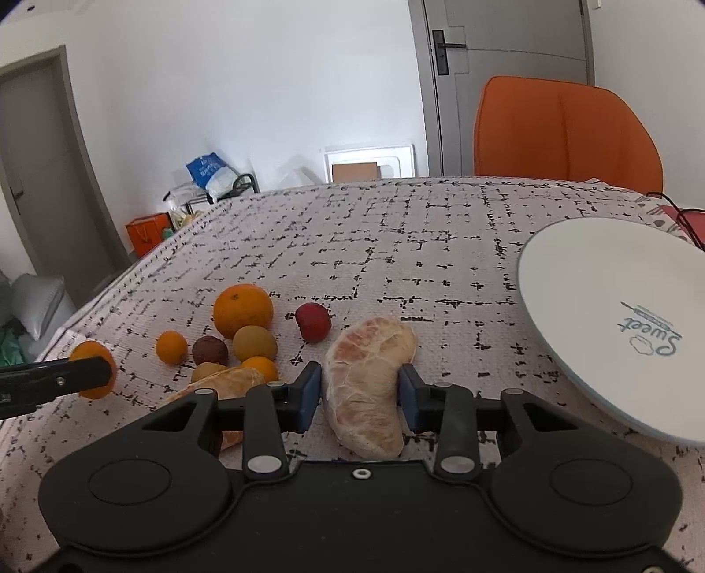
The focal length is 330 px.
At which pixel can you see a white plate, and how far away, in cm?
(617, 326), 16.7 cm

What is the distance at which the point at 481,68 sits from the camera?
47.32 inches

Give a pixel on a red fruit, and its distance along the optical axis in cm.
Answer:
[313,323], 20.3 cm

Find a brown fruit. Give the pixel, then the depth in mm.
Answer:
(210, 351), 192 mm

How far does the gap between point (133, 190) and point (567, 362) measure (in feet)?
9.130

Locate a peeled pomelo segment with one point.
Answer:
[368, 379]

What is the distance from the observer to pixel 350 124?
153.1 cm

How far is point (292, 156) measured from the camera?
66.92 inches

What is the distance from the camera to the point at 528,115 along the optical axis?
0.550 m

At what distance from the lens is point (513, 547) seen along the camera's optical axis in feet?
0.112

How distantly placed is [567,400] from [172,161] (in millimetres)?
2385

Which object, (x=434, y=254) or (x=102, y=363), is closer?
(x=102, y=363)

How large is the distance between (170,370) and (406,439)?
0.173 meters

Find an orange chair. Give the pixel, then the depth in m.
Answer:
(566,132), 0.565 m

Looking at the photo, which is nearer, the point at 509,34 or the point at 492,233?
the point at 492,233

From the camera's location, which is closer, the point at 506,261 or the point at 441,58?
the point at 506,261

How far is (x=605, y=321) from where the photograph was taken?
0.173 meters

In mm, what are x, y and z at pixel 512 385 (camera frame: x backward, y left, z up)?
(-158, -80, -50)

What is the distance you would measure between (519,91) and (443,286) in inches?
23.11

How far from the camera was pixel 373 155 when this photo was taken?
1.582 metres

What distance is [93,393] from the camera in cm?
15.1

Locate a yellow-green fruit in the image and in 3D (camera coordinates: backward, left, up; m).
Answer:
(254, 343), at (-0.190, 0.065, -0.031)

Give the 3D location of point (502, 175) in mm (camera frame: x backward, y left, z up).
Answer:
(-559, -266, 220)
